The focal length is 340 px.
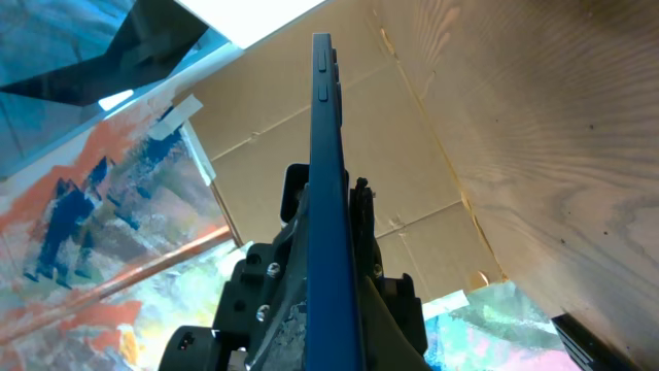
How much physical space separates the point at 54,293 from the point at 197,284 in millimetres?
515

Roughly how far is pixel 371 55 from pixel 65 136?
943 mm

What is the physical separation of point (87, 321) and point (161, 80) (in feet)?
2.568

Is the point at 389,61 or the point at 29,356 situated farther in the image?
the point at 29,356

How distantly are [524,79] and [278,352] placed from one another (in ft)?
0.894

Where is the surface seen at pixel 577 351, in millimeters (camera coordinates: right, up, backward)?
(296, -198, -391)

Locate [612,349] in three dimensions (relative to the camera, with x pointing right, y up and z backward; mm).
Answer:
(292, -169, -339)

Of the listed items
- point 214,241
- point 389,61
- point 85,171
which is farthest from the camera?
point 85,171

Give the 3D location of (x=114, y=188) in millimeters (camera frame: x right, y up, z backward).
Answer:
(-628, -12, -985)

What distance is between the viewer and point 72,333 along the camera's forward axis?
105.3 centimetres

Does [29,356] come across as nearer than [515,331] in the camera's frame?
No

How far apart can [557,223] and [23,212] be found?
4.609ft

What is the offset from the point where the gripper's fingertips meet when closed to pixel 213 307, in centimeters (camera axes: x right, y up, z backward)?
(-31.9, -31.6, -85.0)

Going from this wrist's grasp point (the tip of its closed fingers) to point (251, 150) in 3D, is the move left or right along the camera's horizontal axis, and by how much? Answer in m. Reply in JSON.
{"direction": "left", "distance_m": 0.196}

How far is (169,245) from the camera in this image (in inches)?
37.78

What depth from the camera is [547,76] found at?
221mm

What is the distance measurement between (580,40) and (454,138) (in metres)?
0.424

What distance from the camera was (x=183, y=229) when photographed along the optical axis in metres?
0.946

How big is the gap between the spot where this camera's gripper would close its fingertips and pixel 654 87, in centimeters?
17.2

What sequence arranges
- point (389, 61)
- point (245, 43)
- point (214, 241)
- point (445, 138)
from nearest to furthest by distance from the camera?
point (445, 138)
point (389, 61)
point (245, 43)
point (214, 241)

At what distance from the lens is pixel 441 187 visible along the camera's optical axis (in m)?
0.789

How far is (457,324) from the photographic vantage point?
0.819m

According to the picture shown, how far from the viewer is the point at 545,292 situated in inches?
19.27

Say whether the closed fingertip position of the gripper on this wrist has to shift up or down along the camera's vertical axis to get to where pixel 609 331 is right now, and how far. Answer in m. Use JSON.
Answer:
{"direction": "down", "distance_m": 0.110}

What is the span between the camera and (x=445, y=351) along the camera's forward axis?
0.833 metres

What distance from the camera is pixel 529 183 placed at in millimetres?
341

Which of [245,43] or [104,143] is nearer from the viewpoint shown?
[245,43]
